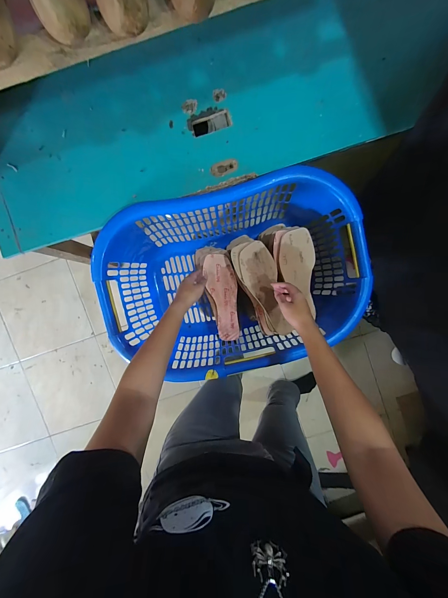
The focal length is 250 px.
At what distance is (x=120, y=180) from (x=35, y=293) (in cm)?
94.7

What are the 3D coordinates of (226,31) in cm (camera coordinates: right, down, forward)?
(0.6, -56.3, 53.3)

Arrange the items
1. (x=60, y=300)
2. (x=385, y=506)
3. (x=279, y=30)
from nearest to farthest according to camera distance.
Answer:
1. (x=385, y=506)
2. (x=279, y=30)
3. (x=60, y=300)

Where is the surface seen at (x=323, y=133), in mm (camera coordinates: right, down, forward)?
(212, -351, 538)

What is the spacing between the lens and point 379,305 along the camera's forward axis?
3.653 ft

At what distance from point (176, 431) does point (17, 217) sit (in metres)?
0.592

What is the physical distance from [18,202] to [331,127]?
0.708 m

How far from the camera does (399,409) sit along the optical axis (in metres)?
1.179

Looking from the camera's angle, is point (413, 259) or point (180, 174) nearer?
point (180, 174)

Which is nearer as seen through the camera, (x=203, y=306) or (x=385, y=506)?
(x=385, y=506)

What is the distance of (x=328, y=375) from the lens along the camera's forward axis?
1.298ft

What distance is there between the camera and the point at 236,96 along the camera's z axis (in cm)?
54.0

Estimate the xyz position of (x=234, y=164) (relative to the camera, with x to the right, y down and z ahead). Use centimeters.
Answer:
(2.3, -29.5, 55.4)

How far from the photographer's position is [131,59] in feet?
1.732

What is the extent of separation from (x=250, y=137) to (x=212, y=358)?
51.0 centimetres

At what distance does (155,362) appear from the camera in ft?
1.332

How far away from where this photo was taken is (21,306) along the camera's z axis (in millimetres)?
1199

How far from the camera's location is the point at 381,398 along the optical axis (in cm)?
117.9

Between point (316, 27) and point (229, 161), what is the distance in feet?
1.012

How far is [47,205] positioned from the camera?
0.574 metres

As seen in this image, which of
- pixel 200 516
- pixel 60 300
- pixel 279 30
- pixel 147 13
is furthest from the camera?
pixel 60 300

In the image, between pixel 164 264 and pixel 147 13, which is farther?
pixel 164 264

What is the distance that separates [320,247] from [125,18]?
588 millimetres
